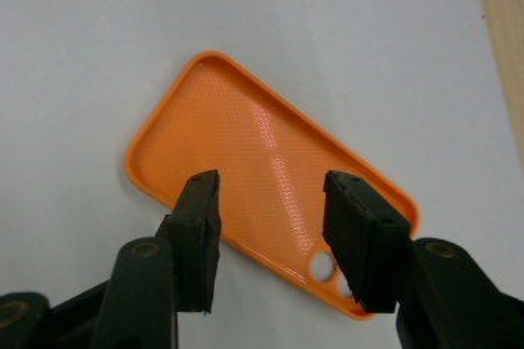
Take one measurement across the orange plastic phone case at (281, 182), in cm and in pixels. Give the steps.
Real span ≈ 7.6 cm
Edge pixels: (237, 249), (318, 127)
Apparent span = √((318 - 237)² + (249 - 127)²) = 146 px
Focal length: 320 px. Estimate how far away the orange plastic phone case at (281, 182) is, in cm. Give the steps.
Depth = focal length × real span / apparent span = 320 × 7.6 / 146 = 16.7 cm
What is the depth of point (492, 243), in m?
0.219
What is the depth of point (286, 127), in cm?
17.1
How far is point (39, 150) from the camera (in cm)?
13.5
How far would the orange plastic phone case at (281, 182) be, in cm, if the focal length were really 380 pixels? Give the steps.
Depth = focal length × real span / apparent span = 380 × 7.6 / 146 = 19.8 cm
